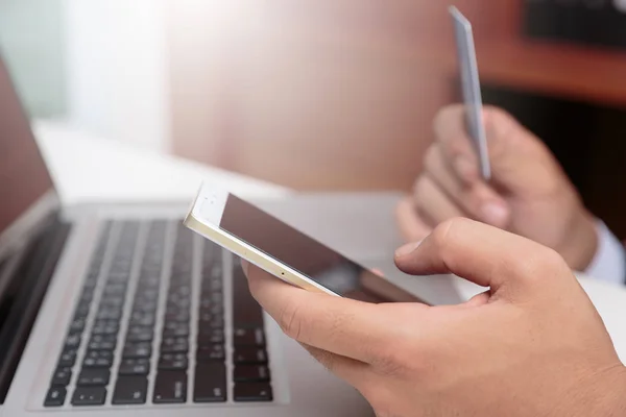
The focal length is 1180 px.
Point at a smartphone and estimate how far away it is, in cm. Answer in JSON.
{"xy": [286, 250], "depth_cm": 48.6}
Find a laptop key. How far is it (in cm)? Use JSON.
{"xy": [210, 383], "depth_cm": 51.2}
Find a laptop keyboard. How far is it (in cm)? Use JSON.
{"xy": [161, 325], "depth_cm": 55.9}
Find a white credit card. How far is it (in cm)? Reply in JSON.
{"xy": [471, 88], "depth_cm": 61.5}
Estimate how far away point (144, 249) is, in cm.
65.2
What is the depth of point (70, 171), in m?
0.819
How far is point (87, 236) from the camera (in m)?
0.667
